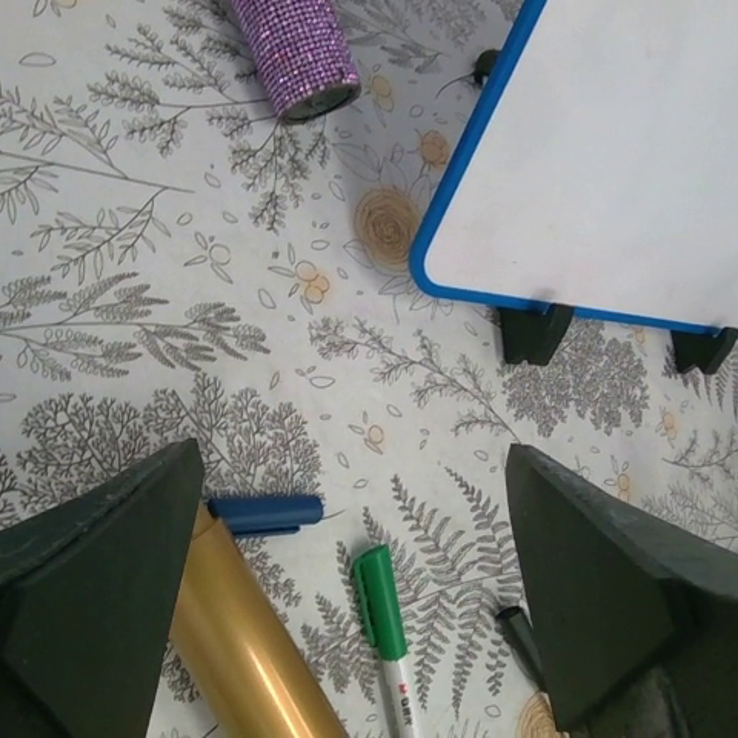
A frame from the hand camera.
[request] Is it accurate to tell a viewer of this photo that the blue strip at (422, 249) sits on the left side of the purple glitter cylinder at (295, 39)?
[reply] no
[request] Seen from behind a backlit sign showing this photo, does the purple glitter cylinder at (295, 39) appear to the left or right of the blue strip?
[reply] right
